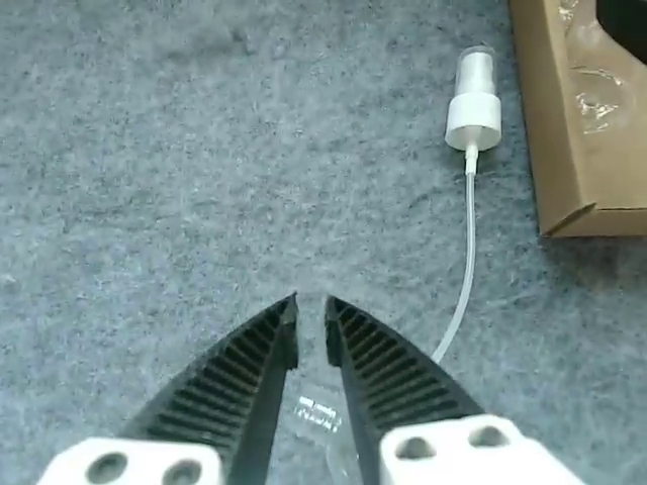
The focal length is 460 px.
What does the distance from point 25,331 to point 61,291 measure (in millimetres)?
23

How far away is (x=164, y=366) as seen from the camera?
196mm

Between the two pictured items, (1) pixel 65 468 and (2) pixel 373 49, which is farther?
(2) pixel 373 49

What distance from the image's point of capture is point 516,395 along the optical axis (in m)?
0.18

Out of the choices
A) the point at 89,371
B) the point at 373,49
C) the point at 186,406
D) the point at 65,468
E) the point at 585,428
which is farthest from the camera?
the point at 373,49

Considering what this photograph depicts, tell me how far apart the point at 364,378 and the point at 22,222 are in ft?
0.65

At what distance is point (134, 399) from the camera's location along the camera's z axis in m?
0.19

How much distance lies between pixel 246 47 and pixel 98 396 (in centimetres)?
17.6

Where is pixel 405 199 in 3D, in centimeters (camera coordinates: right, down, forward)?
(3.7, -1.9, 20.2)

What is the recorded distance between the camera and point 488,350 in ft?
0.60

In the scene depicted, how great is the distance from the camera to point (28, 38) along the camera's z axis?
0.24m

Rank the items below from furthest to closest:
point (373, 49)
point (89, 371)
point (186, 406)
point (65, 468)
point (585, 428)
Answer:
point (373, 49), point (89, 371), point (585, 428), point (186, 406), point (65, 468)

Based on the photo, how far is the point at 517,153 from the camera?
202 mm

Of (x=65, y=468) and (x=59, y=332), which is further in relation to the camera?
(x=59, y=332)

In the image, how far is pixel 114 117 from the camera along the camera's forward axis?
227mm

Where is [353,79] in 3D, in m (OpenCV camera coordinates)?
(0.014, -0.078, 0.219)

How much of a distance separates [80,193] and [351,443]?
16.8cm

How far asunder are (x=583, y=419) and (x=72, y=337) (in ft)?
0.70

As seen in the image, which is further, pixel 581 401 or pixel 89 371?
pixel 89 371

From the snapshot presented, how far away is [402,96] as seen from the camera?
214mm

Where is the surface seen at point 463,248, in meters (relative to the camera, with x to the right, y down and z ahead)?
(0.060, 0.002, 0.195)

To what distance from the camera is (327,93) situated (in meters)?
0.22

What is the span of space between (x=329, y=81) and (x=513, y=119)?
0.284 ft
